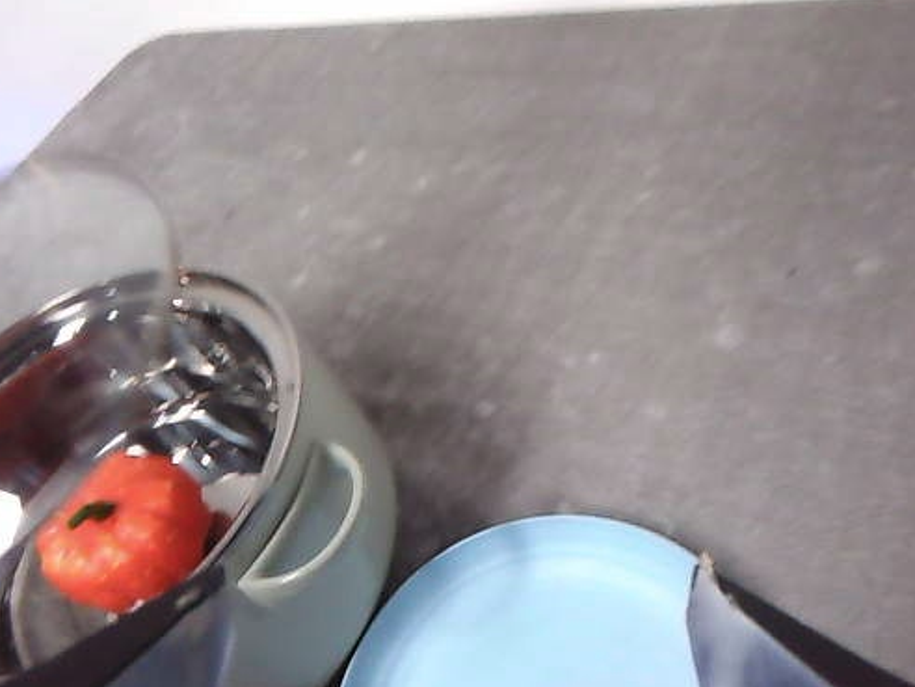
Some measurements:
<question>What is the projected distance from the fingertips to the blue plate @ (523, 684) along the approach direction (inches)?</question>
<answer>Roughly 8.3in ahead of the tips.</answer>
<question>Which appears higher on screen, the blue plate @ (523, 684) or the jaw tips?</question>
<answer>The jaw tips are higher in the image.</answer>
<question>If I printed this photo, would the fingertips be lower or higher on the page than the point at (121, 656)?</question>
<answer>In the photo, the fingertips appear higher than the point at (121, 656).</answer>
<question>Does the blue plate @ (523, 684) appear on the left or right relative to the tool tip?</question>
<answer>Right!</answer>
